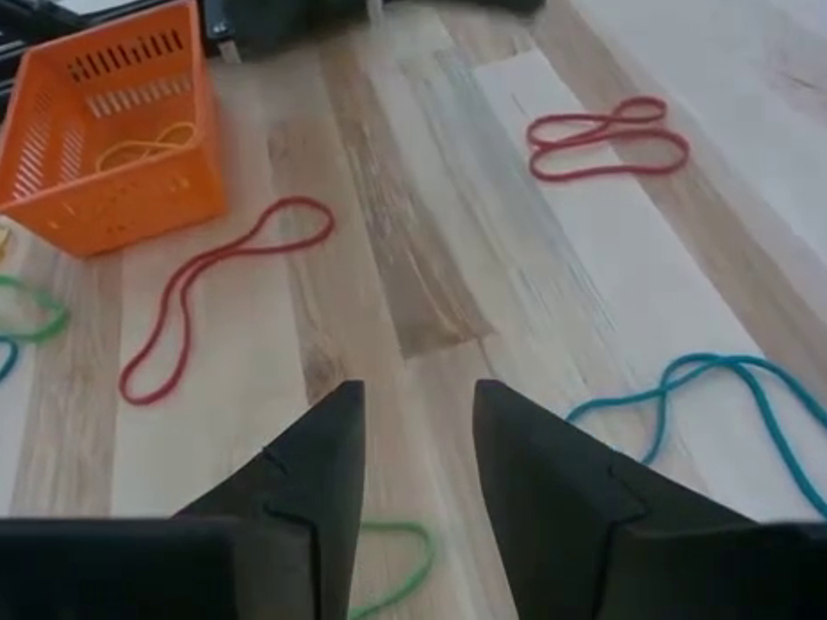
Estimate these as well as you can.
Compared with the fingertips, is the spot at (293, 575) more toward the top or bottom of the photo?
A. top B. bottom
B
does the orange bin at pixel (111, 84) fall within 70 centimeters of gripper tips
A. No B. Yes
B
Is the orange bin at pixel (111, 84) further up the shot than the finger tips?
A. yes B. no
A
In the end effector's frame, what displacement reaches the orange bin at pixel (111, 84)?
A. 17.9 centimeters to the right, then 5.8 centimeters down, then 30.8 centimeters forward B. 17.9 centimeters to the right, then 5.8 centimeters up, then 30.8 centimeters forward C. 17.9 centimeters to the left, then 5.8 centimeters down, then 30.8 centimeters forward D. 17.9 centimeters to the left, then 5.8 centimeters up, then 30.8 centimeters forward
D
